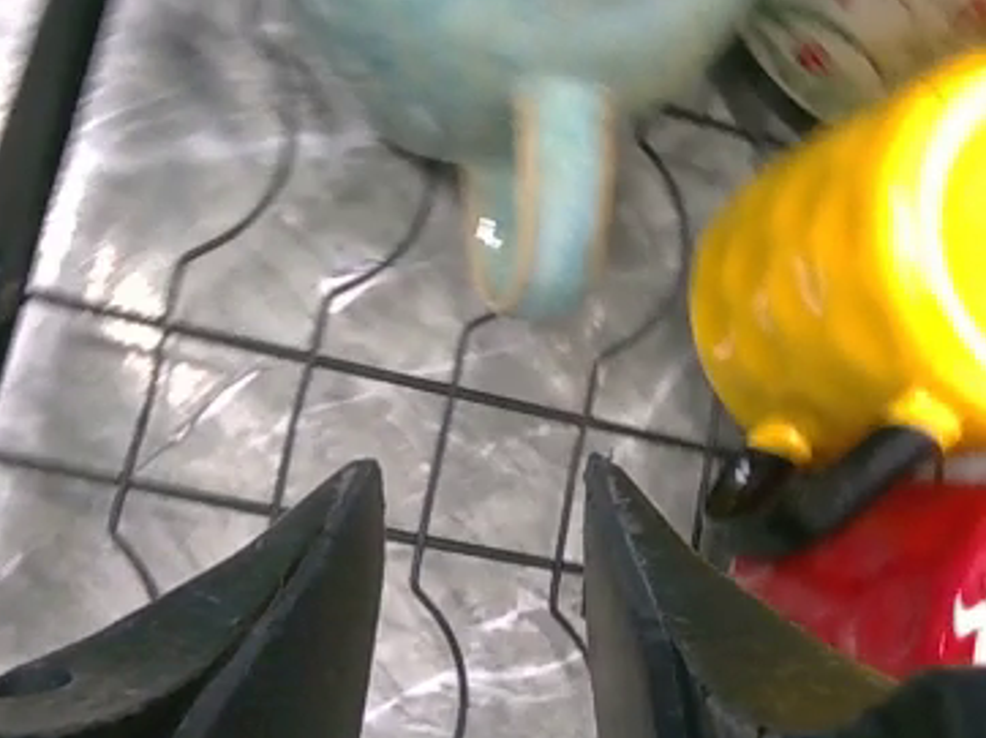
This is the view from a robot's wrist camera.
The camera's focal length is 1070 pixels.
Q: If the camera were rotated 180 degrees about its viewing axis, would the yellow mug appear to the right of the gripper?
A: No
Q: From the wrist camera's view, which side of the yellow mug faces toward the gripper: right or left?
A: Left
